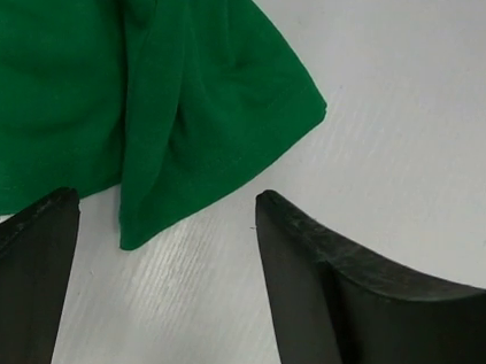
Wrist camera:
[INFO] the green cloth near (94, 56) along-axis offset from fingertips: 5.1 centimetres.
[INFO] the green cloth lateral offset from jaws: Left by 2.7 centimetres.
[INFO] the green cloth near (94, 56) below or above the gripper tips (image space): Above.
